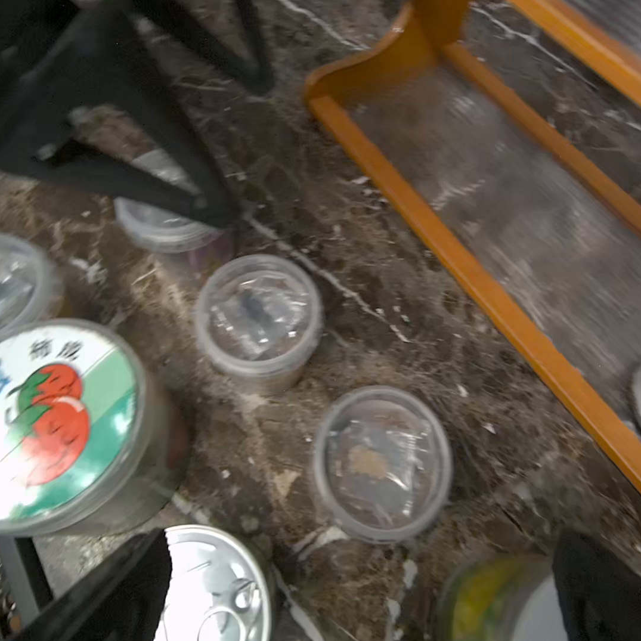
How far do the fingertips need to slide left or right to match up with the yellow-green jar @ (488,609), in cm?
right by 5.5 cm
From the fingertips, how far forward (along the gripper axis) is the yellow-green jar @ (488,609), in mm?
37 mm
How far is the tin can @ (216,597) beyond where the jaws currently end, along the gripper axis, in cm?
3.9 cm
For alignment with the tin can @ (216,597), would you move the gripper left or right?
left
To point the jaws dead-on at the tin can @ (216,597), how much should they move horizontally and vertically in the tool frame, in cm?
left by 6.0 cm / down by 8.5 cm
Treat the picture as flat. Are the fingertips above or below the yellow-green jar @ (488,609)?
above
